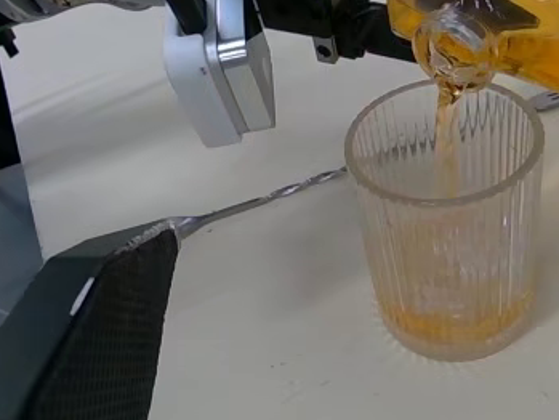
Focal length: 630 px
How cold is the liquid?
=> Can't tell from a photo.
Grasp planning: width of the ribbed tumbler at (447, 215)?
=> 0.063 metres
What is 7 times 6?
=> 7 times 6 is 42.
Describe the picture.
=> An amber liquid is being poured from a bottle into a clear ribbed glass on a white surface, with a long twisted-handled metal utensil and parts of a robot gripper also in view.
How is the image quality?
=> It's bright enough to see clearly, but a little soft and grainy.
